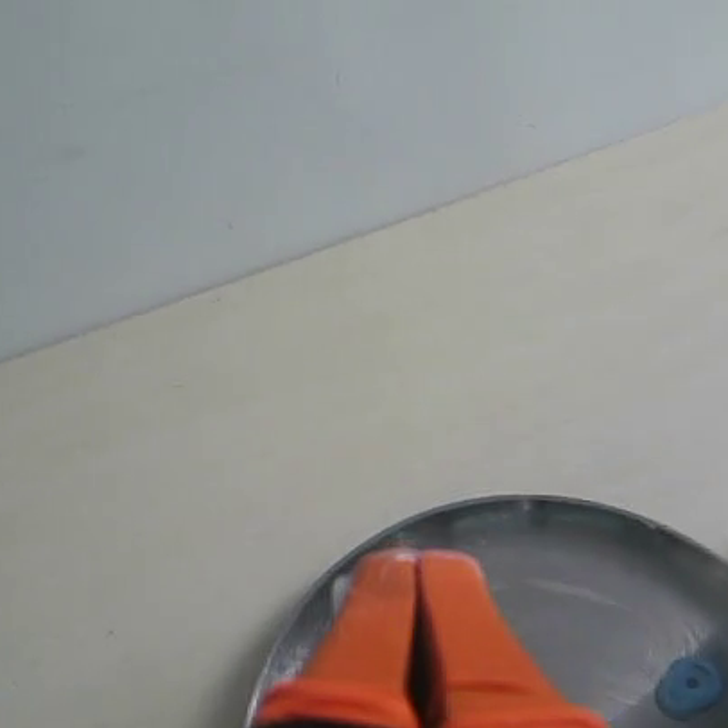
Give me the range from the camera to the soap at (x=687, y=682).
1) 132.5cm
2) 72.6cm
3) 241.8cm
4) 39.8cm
4
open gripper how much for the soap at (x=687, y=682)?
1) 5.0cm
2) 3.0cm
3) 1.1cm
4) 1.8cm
2
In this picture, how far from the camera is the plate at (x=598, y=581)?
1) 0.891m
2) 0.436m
2
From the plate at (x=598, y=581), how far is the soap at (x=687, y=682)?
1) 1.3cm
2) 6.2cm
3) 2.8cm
2
